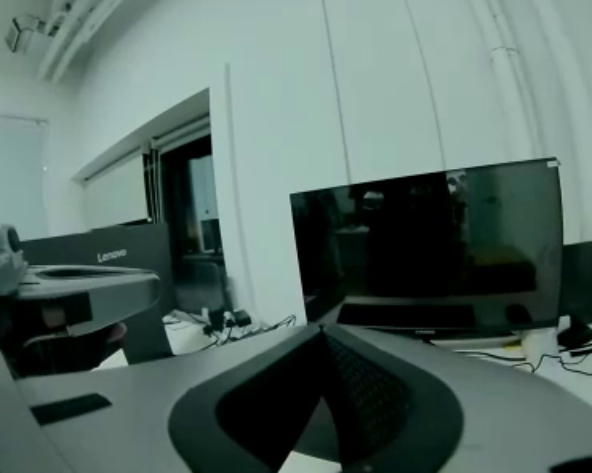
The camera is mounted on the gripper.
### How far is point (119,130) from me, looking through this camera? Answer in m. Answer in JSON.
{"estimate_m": 1.458}

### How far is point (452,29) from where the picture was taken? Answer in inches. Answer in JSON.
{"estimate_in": 20.3}

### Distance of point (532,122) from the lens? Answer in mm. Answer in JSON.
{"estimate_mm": 417}

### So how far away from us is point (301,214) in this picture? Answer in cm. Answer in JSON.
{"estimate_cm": 61.8}

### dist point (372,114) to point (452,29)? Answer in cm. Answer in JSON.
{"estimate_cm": 42.0}

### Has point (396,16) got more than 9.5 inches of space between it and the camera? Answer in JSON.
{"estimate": true}

